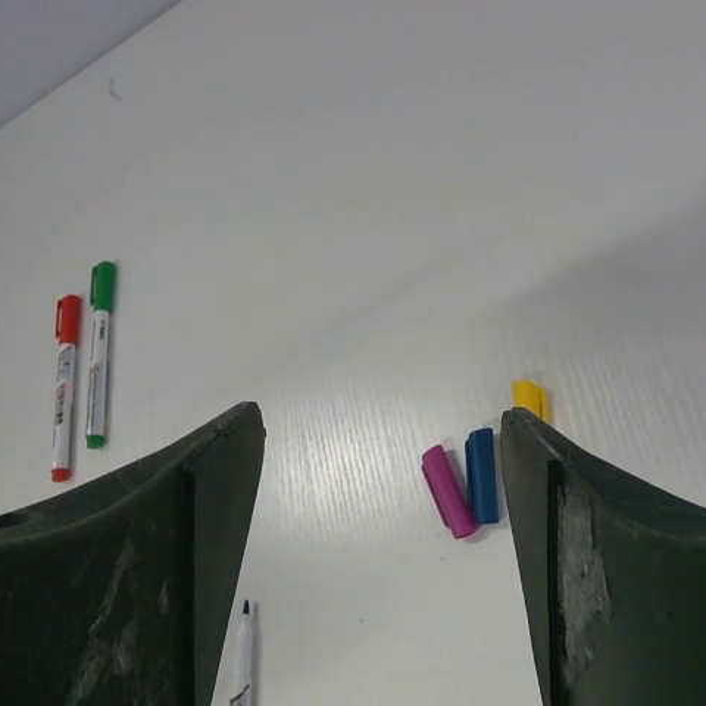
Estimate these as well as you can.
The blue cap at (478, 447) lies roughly 121 millimeters from the fingertips.
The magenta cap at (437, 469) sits 125 millimeters from the gripper's fingertips.
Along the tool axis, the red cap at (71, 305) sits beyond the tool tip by 215 millimeters.
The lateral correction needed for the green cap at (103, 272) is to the left.
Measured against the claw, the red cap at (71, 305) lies left.
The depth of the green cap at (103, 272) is 420 millimeters.
